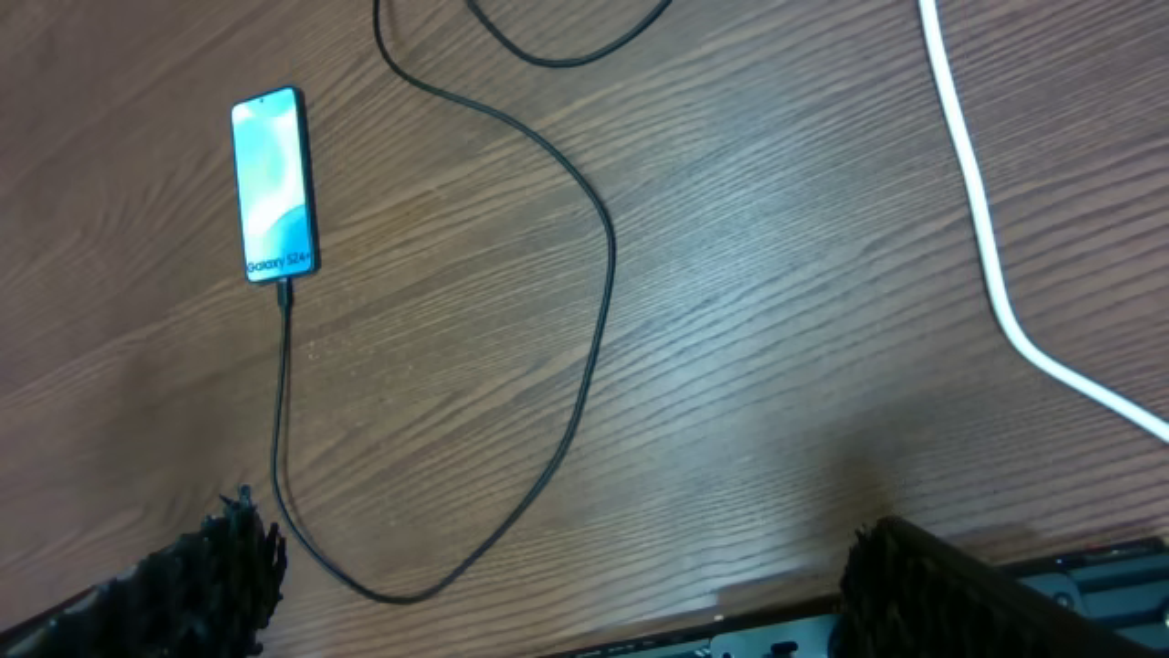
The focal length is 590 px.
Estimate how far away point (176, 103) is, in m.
0.545
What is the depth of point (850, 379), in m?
0.364
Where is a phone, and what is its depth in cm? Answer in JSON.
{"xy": [269, 134], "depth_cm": 49.8}
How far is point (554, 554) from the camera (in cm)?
42.8
